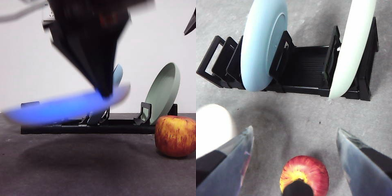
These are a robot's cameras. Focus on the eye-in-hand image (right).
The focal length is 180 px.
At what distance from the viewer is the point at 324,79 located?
0.317 meters

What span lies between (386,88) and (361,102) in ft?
0.160

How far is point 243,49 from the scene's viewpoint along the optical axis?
0.268 m

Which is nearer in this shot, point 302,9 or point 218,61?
point 218,61

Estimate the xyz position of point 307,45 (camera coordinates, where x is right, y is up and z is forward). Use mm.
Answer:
(33, 128, 448)

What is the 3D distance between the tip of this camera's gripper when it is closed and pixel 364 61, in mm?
192

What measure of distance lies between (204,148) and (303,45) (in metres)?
0.315

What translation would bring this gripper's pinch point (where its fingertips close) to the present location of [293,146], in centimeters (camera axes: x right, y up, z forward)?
(-0.2, -6.7, 21.6)

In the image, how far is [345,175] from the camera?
0.376ft

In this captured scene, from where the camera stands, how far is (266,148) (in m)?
0.373

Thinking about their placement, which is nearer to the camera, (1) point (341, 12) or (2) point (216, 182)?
(2) point (216, 182)

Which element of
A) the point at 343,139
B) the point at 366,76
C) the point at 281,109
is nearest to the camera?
the point at 343,139

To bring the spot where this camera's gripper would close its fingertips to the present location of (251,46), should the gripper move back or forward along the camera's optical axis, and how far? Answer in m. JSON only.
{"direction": "forward", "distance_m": 0.134}

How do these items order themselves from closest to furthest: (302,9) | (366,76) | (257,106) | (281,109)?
1. (366,76)
2. (281,109)
3. (257,106)
4. (302,9)

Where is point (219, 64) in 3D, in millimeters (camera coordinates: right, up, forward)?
(-186, 83, 462)

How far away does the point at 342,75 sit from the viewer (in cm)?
22.0

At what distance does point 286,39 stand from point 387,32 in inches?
8.00

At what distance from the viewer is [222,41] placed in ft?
1.659

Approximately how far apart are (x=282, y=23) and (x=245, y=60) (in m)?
0.128

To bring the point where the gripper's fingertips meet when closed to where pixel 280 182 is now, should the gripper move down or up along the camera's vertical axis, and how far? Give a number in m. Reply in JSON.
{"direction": "down", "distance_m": 0.099}

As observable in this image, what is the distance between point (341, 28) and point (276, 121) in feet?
0.855

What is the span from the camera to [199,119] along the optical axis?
391 mm

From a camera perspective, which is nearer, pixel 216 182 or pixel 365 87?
pixel 216 182

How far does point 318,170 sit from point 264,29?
0.219 m

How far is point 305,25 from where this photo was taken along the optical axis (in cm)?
48.2

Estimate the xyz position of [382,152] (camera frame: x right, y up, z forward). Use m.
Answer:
(0.136, -0.085, 0.284)

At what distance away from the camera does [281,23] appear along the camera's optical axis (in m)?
0.350
